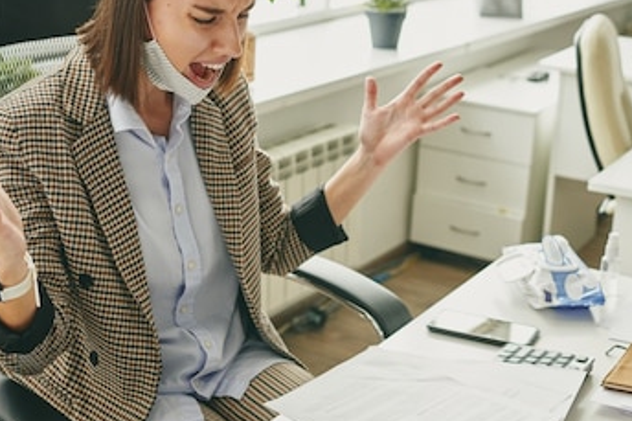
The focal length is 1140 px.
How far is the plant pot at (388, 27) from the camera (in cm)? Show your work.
Opposite edges: (385, 10), (385, 50)
Real size ~ 13.2 cm
Size in pixels = 50 - 10 = 40 px
Depth = focal length * real size / size in pixels = 1140 * 13.2 / 40 = 376.2 cm
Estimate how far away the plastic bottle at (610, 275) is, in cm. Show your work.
Opposite edges: (611, 231), (609, 309)
Real size ~ 13.5 cm
Size in pixels = sqrt((611 - 609)**2 + (309 - 231)**2) = 78 px
Depth = focal length * real size / size in pixels = 1140 * 13.5 / 78 = 197.3 cm
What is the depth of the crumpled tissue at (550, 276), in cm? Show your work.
Opposite edges: (500, 272), (599, 272)
Real size ~ 16.2 cm
Size in pixels = 599 - 500 = 99 px
Depth = focal length * real size / size in pixels = 1140 * 16.2 / 99 = 186.5 cm
